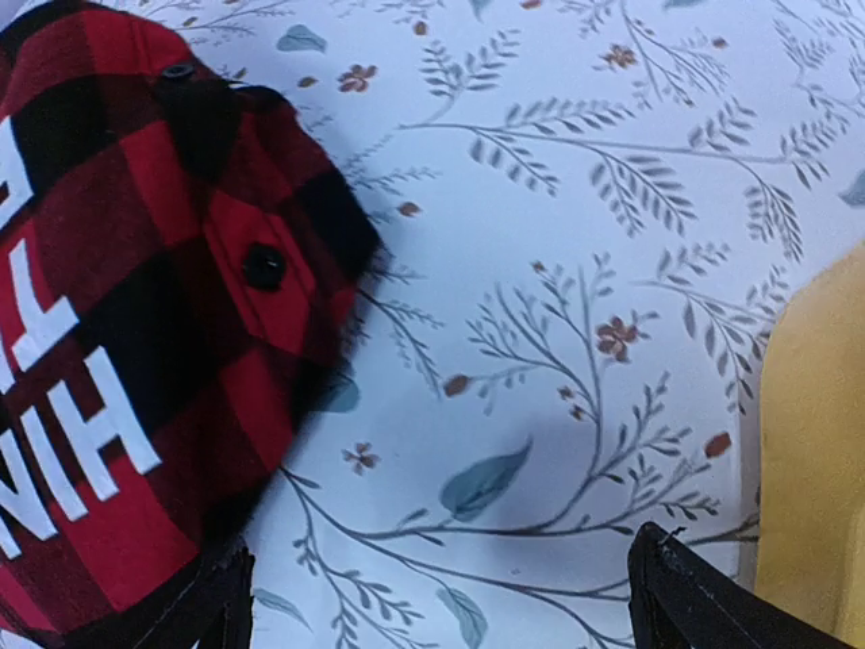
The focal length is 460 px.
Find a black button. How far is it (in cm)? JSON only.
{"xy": [265, 262], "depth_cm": 12.5}
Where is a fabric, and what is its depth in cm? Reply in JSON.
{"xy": [187, 244], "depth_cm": 11.1}
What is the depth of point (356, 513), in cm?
13.6
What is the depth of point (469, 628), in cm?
12.2
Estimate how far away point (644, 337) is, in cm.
13.1
